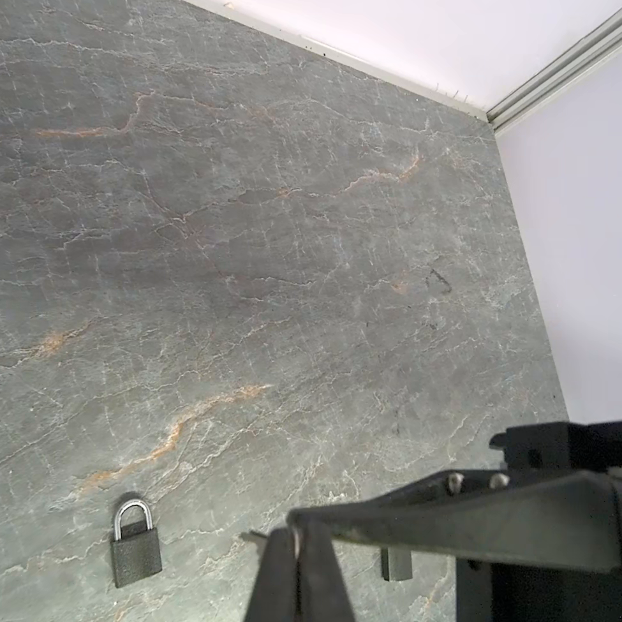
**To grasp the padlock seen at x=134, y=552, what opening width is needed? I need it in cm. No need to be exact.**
I'd say 3 cm.

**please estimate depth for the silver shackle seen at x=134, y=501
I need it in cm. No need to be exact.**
I'd estimate 32 cm.

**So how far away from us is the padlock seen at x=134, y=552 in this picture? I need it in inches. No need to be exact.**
Depth: 12 in.

